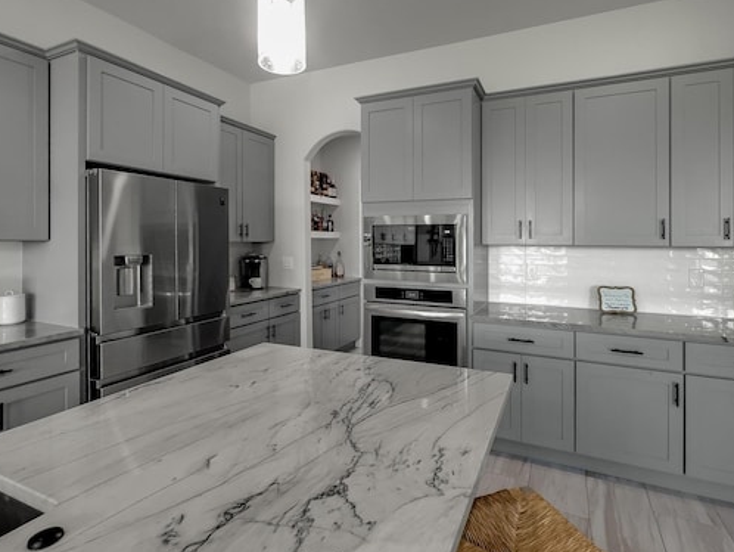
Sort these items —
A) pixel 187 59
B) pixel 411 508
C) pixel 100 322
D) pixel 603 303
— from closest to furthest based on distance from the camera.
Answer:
1. pixel 411 508
2. pixel 100 322
3. pixel 603 303
4. pixel 187 59

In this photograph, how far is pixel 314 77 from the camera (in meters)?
4.22

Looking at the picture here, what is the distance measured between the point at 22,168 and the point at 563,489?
3478 mm

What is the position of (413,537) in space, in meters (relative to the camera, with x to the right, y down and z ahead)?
(0.07, 0.41, 0.70)

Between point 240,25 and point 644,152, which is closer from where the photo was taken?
point 644,152

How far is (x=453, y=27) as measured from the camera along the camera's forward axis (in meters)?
3.39

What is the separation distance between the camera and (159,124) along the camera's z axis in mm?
2959

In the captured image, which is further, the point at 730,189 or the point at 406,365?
the point at 730,189

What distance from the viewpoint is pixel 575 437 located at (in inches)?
105

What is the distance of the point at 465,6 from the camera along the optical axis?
3111mm

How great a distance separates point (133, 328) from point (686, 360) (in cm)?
310

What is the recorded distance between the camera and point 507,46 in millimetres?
3451

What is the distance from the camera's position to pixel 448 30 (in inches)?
135

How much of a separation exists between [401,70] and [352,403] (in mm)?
3306

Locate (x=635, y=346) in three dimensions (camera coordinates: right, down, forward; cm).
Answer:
(153, 40, 253)

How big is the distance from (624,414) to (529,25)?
2768 millimetres

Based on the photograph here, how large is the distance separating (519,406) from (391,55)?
2.98 meters

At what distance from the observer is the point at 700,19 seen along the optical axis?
9.54 ft

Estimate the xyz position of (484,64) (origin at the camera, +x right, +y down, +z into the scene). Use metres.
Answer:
(0.91, -1.64, 3.53)

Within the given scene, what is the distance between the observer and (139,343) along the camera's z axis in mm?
2683

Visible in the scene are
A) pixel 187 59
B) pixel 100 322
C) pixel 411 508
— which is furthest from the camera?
pixel 187 59

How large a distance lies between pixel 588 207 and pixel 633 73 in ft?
2.79

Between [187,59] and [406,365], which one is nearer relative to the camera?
[406,365]
